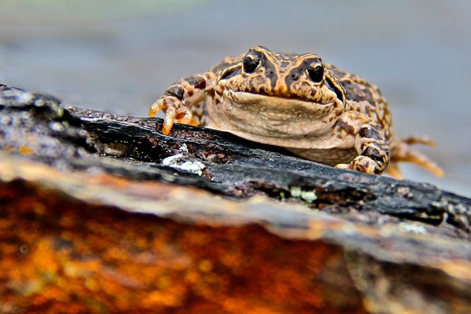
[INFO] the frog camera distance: 0.129 metres.
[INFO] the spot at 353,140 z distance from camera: 0.141 metres.
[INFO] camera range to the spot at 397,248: 0.077 metres.
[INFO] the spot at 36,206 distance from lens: 0.079 metres.
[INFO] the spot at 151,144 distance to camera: 0.108 metres.
